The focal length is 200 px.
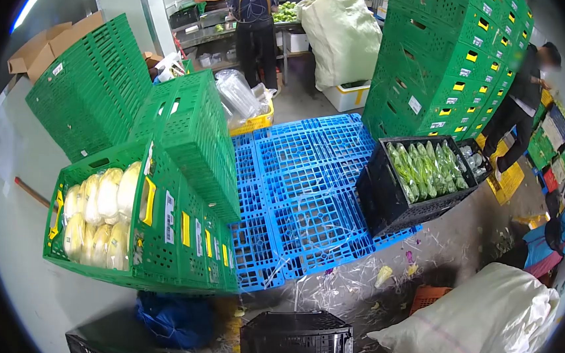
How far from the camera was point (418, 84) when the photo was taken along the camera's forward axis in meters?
0.865

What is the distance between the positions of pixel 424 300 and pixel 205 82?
1.864 m

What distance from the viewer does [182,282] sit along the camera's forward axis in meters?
0.485

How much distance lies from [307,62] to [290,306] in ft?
7.463

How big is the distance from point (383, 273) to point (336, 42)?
1.839m

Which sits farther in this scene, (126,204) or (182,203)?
(182,203)

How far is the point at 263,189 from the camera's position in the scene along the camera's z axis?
1343mm

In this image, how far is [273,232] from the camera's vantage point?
120.0 centimetres

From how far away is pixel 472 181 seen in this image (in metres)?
0.797

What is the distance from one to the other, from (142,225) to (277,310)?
1019 mm

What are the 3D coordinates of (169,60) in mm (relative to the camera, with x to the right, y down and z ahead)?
(-795, -790, 1073)

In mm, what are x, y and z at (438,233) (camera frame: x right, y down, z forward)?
(1245, 474, 1223)

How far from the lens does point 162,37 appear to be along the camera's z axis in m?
1.183

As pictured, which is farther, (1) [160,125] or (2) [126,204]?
(1) [160,125]

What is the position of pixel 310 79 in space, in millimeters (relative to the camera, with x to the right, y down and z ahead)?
(296, -1056, 2006)

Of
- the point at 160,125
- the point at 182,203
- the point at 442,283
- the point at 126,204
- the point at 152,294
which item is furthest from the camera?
the point at 442,283

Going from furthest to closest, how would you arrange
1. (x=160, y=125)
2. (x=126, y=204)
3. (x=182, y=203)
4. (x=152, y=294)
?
(x=152, y=294) → (x=160, y=125) → (x=182, y=203) → (x=126, y=204)

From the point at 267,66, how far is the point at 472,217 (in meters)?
2.466

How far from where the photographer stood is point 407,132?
3.593 feet

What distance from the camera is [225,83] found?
1.317 m

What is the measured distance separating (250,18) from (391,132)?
1.385 m

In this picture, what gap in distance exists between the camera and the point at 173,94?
0.858m

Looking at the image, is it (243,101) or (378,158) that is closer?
(378,158)
